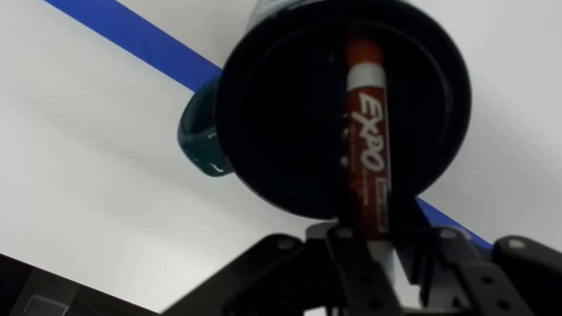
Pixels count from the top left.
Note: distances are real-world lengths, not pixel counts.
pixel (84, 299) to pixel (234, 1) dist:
1.452 m
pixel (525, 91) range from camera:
0.249 m
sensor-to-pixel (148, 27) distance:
0.237 m
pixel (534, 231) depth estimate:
0.320 m
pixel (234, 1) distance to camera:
0.226 m
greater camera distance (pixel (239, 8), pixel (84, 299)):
pixel (84, 299)
